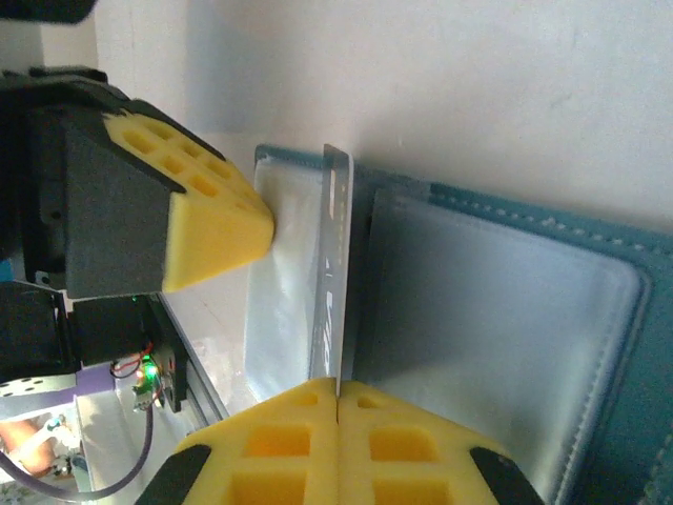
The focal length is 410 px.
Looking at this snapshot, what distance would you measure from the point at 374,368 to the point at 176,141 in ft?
0.341

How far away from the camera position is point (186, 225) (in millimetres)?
124

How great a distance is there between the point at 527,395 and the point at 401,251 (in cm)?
4.3

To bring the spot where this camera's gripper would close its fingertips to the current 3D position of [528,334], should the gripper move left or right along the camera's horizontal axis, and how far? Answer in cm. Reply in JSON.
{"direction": "right", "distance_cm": 3.8}

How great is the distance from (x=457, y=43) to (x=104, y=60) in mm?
525

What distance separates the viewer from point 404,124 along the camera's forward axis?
0.106 metres

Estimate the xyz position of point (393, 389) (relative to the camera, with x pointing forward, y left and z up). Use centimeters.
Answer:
(11.4, -1.6, -3.8)

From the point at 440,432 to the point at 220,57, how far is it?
0.636ft

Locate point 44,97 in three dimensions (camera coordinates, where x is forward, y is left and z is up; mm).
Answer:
(125, 89, 48)

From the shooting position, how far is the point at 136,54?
13.53 inches

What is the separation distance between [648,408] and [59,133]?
6.02 inches

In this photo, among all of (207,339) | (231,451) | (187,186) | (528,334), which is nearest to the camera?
(231,451)

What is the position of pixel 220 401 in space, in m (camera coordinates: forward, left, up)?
(0.273, 0.076, -0.099)

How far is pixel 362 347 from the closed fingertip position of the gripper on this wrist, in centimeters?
3.1

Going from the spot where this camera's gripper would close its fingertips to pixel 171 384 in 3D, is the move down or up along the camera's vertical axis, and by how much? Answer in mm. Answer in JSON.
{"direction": "down", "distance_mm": 78}

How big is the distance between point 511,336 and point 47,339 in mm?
362

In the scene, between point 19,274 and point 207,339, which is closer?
point 19,274

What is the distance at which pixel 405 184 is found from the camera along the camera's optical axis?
10.7cm

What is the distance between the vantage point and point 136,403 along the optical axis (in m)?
0.383

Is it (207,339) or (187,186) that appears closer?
(187,186)

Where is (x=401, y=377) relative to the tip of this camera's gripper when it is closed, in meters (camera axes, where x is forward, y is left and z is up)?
(0.017, -0.017, 0.000)

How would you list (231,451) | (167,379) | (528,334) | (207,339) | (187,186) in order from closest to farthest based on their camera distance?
(231,451) < (528,334) < (187,186) < (207,339) < (167,379)

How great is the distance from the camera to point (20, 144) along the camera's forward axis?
0.120 meters

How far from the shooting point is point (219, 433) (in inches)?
2.63

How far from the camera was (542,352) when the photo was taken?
3.22 inches

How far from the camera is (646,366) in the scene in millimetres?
67

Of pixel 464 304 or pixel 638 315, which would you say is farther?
pixel 464 304
